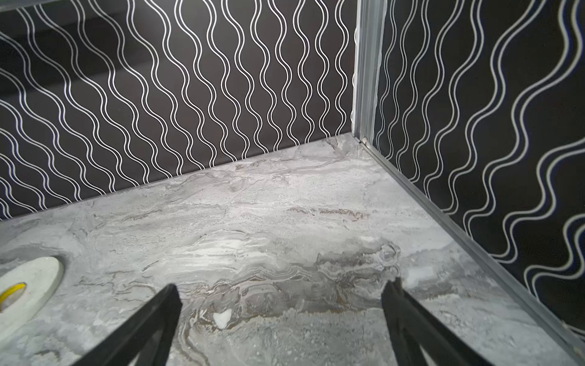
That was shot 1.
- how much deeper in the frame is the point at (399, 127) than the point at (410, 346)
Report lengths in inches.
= 12.8
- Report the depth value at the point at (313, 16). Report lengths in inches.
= 15.1
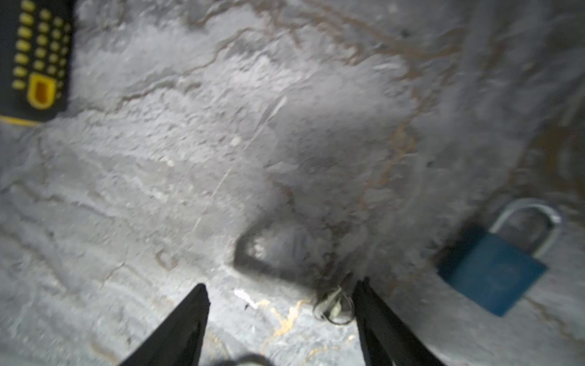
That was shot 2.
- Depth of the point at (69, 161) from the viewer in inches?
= 4.6
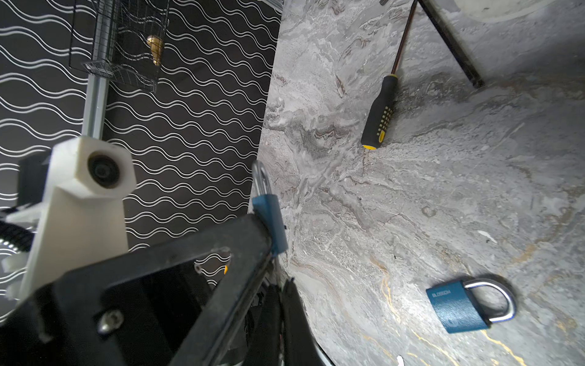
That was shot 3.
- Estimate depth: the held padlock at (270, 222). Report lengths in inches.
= 3.4
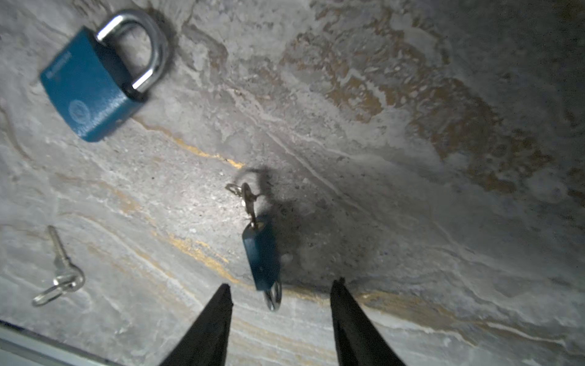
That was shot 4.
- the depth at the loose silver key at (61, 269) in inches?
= 5.0
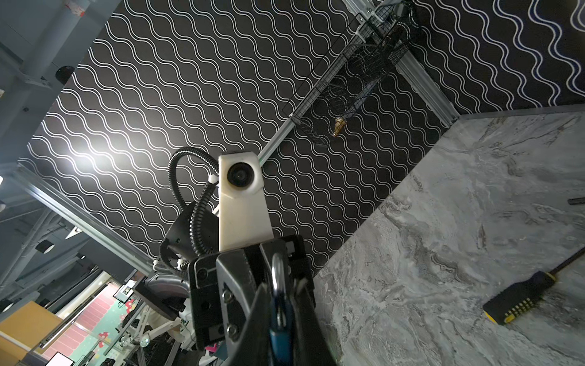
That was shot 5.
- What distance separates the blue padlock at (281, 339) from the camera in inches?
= 2.8
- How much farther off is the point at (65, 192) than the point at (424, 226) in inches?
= 3.3
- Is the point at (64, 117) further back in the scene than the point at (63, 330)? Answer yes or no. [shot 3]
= Yes.
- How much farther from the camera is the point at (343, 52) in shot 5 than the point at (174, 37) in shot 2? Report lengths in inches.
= 20.8
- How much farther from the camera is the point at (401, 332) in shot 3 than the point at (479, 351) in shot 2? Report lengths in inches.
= 6.2
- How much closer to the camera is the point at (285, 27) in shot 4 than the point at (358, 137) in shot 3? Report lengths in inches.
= 9.3
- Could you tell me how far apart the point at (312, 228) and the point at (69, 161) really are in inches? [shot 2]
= 5.9
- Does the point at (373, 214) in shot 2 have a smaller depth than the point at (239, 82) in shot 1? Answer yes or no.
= Yes.
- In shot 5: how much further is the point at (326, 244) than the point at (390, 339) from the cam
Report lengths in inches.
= 14.1
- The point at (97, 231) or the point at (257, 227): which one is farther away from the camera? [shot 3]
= point at (97, 231)
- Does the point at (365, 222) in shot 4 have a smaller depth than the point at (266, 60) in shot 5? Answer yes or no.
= Yes.
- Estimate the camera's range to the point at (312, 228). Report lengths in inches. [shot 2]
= 3.9
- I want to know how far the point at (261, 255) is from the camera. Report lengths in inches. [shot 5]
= 6.2
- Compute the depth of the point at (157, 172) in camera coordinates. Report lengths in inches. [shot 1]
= 19.1
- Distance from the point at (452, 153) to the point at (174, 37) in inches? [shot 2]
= 5.3
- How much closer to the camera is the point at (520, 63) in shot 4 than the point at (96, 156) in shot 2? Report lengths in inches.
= 1.0
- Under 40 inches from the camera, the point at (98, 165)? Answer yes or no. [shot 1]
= Yes.
